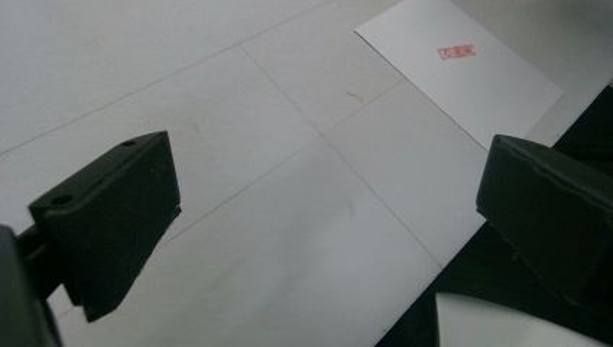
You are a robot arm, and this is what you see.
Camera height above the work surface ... 17.1 cm
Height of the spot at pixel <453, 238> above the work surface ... 0.0 cm
